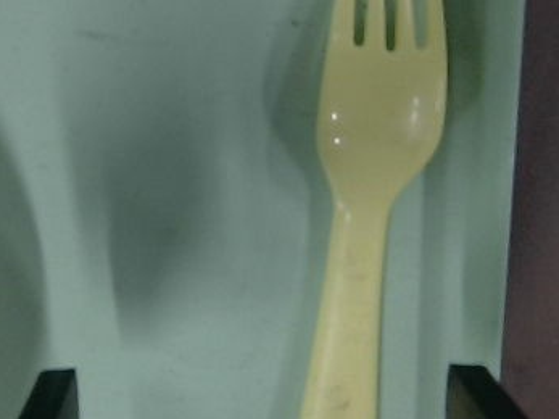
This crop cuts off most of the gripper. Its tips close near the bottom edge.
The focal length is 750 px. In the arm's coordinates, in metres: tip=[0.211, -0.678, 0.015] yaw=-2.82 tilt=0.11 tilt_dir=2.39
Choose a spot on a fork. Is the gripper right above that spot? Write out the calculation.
Fork: pixel (382, 94)
Where the gripper would land: (253, 366)
Error right in the picture ≈ 0.026 m
Error up in the picture ≈ 0.065 m
Picture right, in the arm's axes = (cos(yaw), sin(yaw)) = (cos(-2.82), sin(-2.82)) = (-0.949, -0.316)
Picture up, in the arm's axes = (-sin(yaw), cos(yaw)) = (0.316, -0.949)
Move = error right · picture right + error up · picture up = 0.026 · (-0.949, -0.316) + 0.065 · (0.316, -0.949) = (-0.004, -0.070) m
Goal = tip + move = (0.211, -0.678) + (-0.004, -0.070) = (0.207, -0.748) m
Distance to move = √((-0.004)² + (-0.070)²) = 0.070 m
Lined up (within 0.02 m)? 0.070 ≥ 0.02, so no
